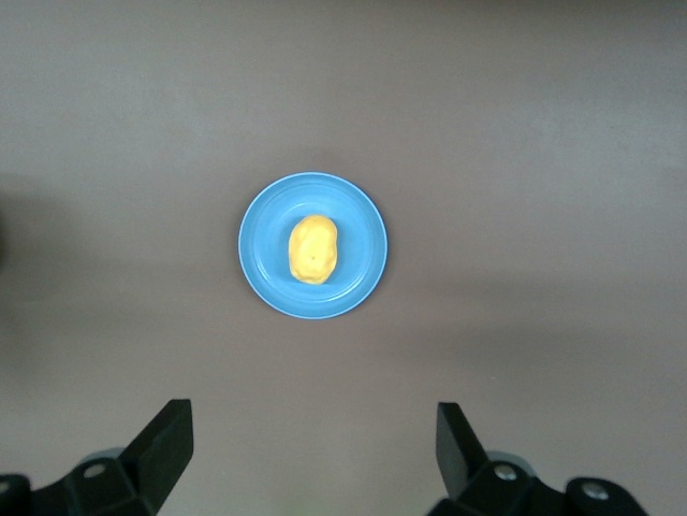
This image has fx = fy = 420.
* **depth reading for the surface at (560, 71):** 54.2 cm
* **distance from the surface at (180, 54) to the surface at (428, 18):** 32.6 cm
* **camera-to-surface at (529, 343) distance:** 60.3 cm
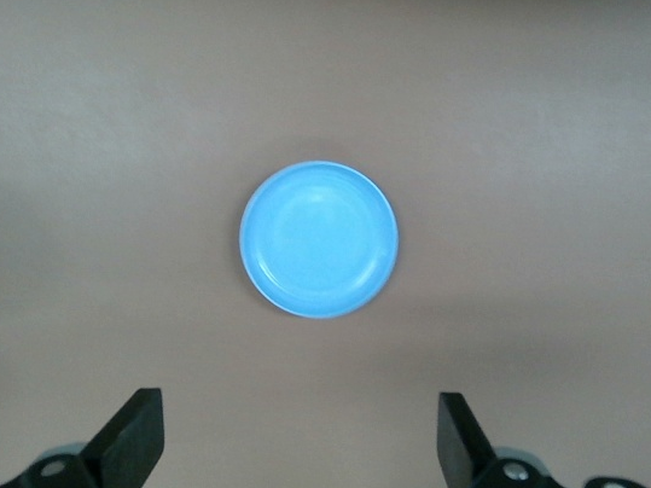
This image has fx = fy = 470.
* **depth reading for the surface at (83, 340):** 60.6 cm
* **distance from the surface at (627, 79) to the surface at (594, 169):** 13.3 cm
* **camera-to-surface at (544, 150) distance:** 62.9 cm
